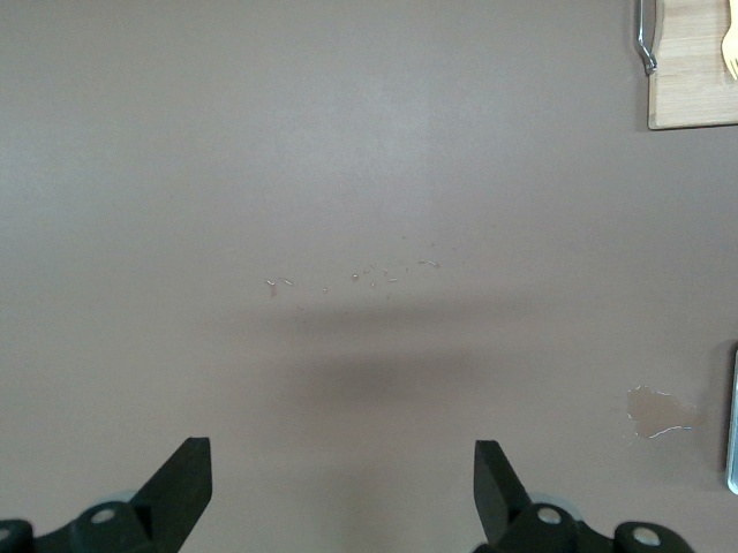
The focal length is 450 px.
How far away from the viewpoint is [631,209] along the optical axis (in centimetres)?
52.8

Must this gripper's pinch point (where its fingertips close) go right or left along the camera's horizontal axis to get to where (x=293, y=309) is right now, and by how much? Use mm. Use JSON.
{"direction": "left", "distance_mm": 89}

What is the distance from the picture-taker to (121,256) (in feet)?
1.842

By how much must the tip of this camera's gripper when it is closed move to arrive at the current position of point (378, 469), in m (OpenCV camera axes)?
(0.019, 0.189, 0.432)

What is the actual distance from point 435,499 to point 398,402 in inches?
5.81

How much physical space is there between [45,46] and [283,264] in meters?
0.375

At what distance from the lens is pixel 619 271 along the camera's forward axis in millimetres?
541

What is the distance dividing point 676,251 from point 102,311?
0.722 m

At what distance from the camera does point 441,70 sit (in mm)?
509

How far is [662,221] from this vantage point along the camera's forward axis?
529 millimetres

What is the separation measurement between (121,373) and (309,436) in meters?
0.263

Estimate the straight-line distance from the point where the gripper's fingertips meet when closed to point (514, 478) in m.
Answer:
0.063

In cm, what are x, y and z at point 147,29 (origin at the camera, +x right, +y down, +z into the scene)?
(-26.2, -29.3, 51.4)

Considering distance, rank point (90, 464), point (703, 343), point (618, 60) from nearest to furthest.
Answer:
1. point (618, 60)
2. point (703, 343)
3. point (90, 464)

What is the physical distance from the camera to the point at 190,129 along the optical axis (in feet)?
1.743

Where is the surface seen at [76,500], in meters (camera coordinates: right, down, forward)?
(-0.415, 0.308, 0.622)

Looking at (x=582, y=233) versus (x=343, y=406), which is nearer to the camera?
(x=582, y=233)

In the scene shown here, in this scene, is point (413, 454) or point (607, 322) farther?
point (413, 454)

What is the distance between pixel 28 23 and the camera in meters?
0.518

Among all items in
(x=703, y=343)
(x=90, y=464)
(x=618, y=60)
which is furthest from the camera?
(x=90, y=464)

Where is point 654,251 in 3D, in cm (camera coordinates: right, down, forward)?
(34.0, -3.6, 53.6)

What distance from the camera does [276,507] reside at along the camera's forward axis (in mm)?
611

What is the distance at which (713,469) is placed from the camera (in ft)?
1.897

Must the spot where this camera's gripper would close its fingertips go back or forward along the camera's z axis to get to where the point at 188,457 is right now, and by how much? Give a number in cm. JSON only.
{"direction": "back", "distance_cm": 1.9}

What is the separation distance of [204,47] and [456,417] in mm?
546

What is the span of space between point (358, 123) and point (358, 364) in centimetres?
29.6

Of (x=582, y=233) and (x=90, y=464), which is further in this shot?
(x=90, y=464)
